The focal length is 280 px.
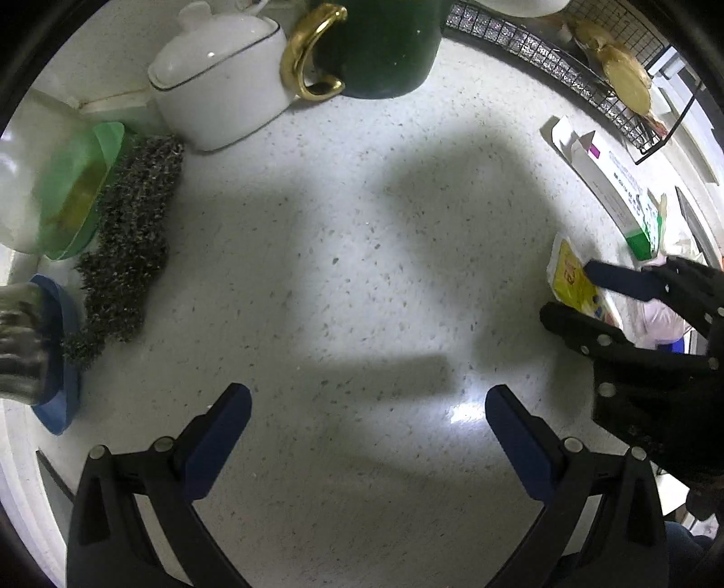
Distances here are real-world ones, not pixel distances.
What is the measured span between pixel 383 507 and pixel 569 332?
14.7 cm

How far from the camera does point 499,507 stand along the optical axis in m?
0.128

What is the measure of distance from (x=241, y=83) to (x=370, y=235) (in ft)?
0.365

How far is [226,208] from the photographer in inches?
5.63

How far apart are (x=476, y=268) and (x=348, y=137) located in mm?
114

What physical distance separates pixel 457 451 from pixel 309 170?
18.4cm

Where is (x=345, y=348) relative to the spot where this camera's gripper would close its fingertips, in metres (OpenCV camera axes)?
(-0.011, -0.012, 0.006)

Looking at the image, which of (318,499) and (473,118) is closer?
(318,499)

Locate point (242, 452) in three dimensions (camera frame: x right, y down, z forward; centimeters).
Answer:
(-7.0, 8.4, 12.6)

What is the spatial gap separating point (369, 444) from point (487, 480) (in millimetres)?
80

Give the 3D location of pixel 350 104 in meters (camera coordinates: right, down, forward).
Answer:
(-0.011, -0.138, 0.156)

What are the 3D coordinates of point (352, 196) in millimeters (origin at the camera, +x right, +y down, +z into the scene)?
(-8, -60, 147)

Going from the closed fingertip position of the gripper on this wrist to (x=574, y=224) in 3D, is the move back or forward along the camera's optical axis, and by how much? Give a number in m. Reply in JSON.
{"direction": "forward", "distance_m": 0.025}

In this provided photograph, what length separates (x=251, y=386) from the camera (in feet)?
0.432

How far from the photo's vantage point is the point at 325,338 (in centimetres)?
13.7

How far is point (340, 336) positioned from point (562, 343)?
0.140 metres

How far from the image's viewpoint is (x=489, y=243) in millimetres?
149

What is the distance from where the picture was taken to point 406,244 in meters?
0.145

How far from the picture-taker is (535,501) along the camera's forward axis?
129 millimetres

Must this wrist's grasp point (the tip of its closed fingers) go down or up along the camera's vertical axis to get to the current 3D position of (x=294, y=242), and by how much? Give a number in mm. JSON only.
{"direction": "up", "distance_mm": 67}

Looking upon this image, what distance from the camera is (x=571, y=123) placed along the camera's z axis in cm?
16.7

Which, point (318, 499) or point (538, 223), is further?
point (538, 223)

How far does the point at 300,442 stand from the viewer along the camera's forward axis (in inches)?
5.09

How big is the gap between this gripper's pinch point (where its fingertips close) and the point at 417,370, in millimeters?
27
